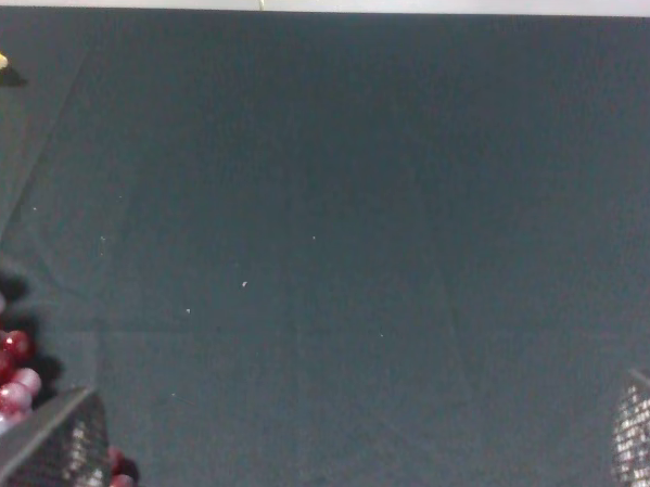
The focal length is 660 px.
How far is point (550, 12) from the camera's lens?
664mm

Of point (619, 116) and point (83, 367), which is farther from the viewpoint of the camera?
point (619, 116)

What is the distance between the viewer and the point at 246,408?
0.386m

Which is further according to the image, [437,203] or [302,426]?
[437,203]

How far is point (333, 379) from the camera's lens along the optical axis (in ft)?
1.303

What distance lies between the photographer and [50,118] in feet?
1.811

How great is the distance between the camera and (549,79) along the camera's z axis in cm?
59.1

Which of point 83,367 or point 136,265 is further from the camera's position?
point 136,265

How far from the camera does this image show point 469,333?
418 mm

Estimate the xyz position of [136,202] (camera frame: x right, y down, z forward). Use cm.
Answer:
(-13.9, -3.0, 49.1)

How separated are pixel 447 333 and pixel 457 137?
192 mm

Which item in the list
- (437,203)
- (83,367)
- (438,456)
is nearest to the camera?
(438,456)

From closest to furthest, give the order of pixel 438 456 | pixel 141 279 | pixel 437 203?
pixel 438 456 → pixel 141 279 → pixel 437 203

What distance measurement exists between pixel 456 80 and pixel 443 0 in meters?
0.118

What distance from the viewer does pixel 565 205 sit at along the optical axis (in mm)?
491

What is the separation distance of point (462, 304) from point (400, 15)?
35.1cm

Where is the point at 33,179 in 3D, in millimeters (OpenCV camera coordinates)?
(-220, -48, 507)

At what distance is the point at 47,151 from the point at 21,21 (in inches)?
7.84

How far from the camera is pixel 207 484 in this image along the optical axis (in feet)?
1.174

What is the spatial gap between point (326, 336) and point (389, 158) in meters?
0.173

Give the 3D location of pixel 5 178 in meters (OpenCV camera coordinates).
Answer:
(-0.240, -0.049, 0.507)

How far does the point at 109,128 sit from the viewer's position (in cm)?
54.5

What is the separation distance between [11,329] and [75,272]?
0.053 metres
